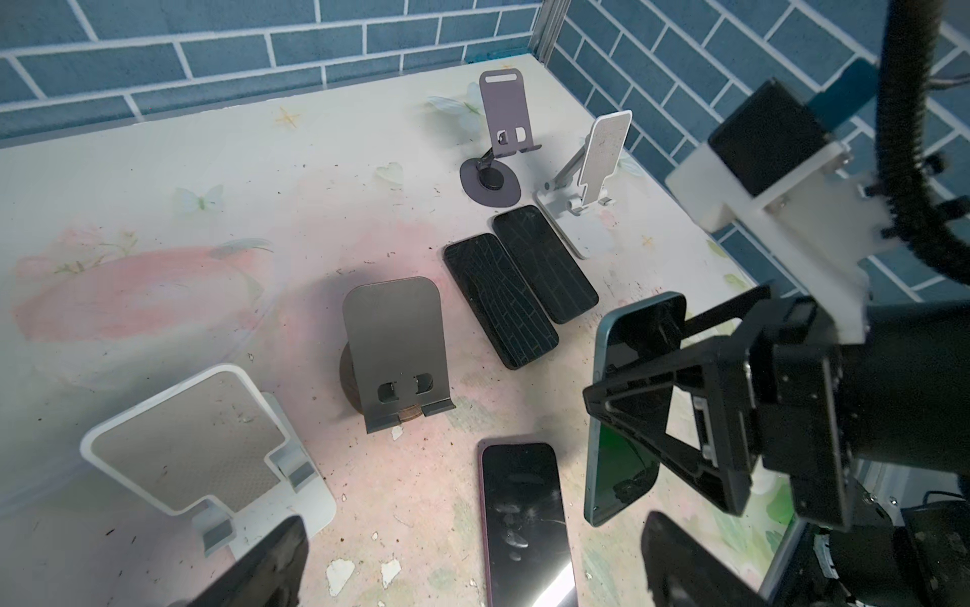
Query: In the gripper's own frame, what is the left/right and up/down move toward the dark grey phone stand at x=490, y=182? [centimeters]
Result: The in-plane displacement from the gripper axis to the dark grey phone stand at x=490, y=182 amounts to 2.1 cm right and 4.4 cm up.
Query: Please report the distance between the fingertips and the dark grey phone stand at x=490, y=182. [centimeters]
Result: It measures 40.6 cm.
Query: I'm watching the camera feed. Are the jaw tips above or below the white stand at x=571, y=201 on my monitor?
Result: In the photo, the jaw tips are below the white stand at x=571, y=201.
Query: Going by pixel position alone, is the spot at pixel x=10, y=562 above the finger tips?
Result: No.
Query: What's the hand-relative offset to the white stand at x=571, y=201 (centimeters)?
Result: Move 11.5 cm right, 2.8 cm up and 35.8 cm forward.
